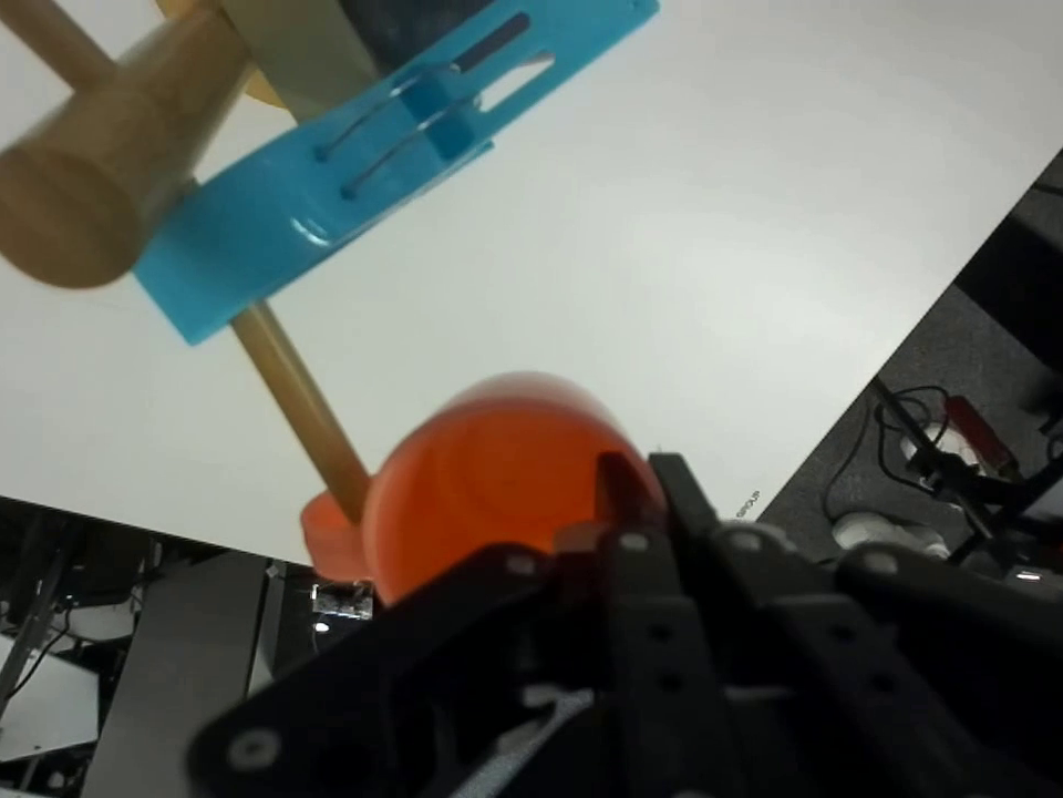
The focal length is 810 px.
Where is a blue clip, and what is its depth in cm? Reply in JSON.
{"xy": [324, 181], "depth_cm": 16.9}
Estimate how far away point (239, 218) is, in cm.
15.6
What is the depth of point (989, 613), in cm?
10.7
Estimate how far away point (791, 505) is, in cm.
166.4
